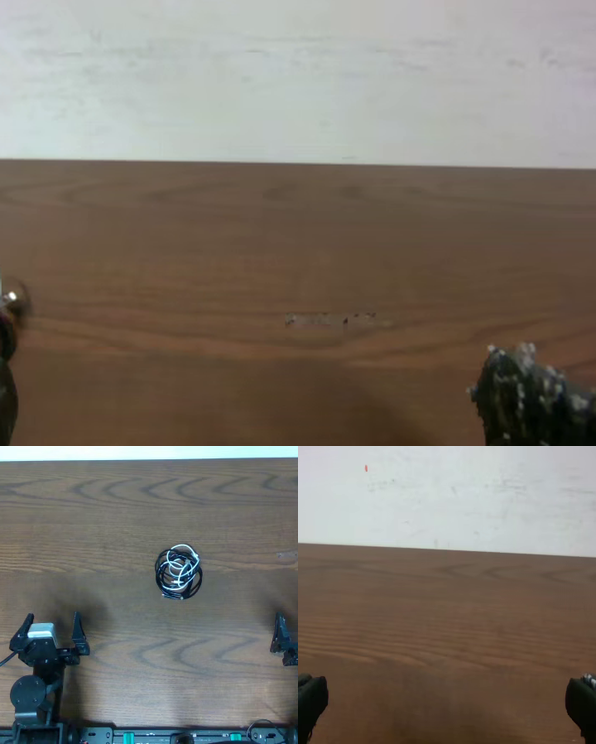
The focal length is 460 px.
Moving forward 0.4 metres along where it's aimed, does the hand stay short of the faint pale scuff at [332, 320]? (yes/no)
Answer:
No
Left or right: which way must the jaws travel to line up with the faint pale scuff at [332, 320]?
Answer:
right
